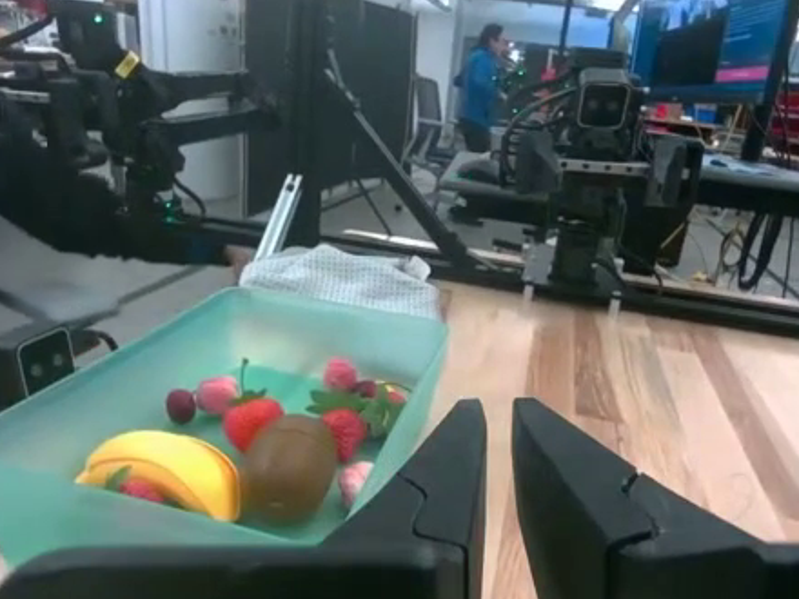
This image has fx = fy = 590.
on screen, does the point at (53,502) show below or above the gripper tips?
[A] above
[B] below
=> B
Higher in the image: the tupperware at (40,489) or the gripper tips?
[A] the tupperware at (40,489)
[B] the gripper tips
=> B
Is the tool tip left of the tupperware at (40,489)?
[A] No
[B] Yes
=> A
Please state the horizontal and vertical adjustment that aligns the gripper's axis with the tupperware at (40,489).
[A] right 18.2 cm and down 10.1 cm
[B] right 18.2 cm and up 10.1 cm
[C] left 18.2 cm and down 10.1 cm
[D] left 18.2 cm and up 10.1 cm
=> C
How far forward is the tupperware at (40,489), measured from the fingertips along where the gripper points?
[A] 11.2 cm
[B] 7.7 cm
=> A
